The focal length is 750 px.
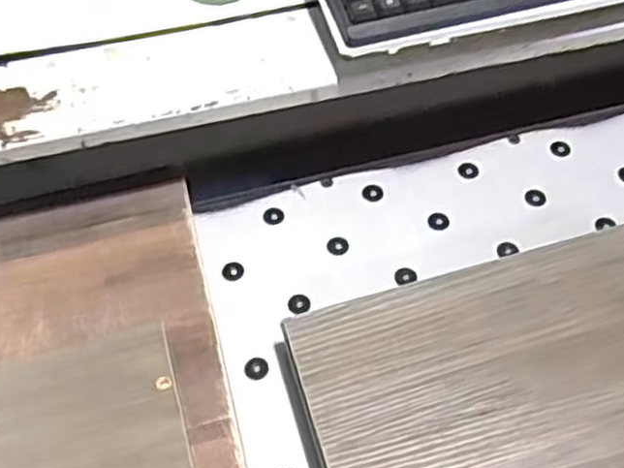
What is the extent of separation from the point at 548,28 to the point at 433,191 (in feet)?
0.60

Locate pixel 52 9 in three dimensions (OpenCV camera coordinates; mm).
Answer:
(-238, -207, 701)

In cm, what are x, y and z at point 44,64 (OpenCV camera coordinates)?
(-23.4, -14.8, 66.6)

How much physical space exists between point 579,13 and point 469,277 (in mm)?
271

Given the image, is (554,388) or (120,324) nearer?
(554,388)

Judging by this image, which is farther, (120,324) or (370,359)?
(120,324)

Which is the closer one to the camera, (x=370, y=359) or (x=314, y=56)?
(x=370, y=359)

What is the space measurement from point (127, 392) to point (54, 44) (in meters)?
0.32

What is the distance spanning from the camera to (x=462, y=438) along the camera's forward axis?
539 millimetres

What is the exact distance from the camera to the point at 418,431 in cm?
54.1

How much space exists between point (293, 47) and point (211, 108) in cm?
9.9

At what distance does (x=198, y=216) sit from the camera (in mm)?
723

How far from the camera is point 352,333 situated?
57.7cm

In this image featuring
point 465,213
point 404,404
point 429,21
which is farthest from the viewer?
point 465,213

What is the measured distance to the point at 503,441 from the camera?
53.7 cm

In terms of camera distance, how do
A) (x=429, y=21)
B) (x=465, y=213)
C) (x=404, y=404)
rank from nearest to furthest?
(x=404, y=404), (x=429, y=21), (x=465, y=213)

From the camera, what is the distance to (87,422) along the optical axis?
1.924ft

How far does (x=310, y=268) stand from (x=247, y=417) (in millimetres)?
149

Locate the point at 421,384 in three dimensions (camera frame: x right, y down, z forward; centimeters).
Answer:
(8.2, 11.2, 56.0)

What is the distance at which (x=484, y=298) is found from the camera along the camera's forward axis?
592 mm

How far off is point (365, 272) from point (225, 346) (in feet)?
0.47

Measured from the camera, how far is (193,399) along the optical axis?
2.023 ft

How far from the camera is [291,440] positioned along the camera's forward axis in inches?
23.68
